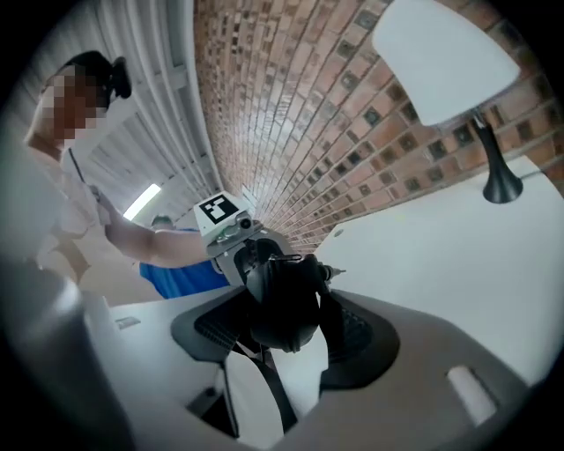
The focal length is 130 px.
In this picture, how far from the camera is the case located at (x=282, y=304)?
~93 millimeters
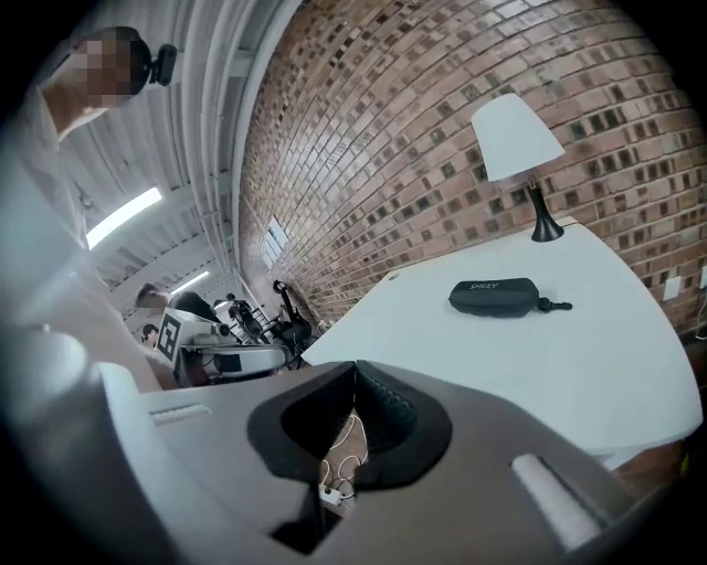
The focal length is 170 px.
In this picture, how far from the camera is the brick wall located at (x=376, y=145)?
~580 millimeters
